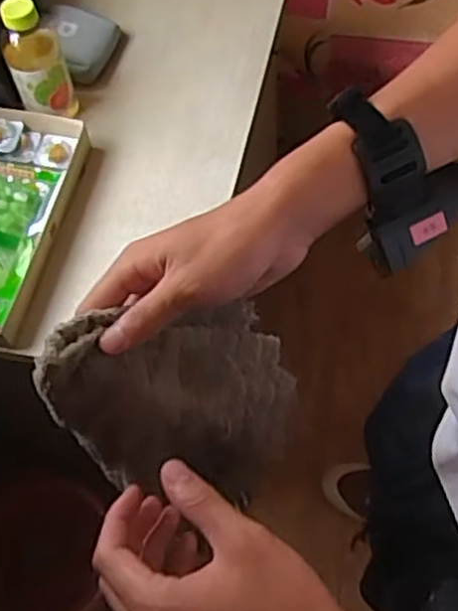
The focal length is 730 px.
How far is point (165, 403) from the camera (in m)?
0.385
